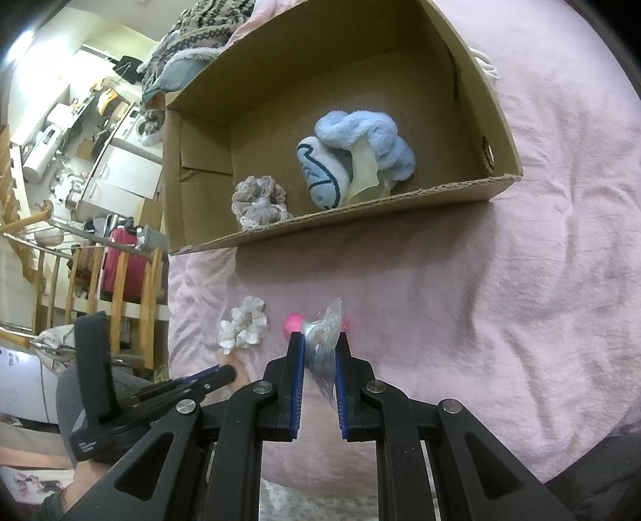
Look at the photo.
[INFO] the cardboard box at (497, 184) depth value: 3.5 inches
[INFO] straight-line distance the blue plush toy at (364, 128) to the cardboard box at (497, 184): 3.7 inches
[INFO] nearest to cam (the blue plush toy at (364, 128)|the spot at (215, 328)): the blue plush toy at (364, 128)
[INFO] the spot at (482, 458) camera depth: 1.7 inches
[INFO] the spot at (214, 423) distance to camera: 2.5 inches
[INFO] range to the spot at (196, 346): 11.8 inches
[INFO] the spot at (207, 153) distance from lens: 9.9 inches
